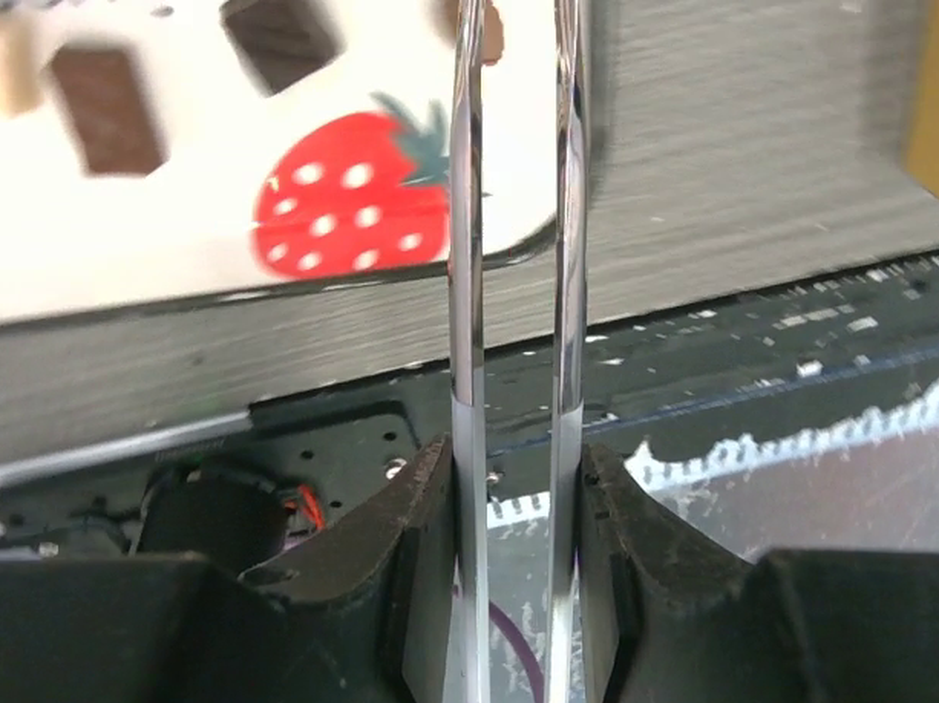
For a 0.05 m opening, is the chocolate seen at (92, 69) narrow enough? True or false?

true

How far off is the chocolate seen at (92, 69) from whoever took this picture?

19.2 cm

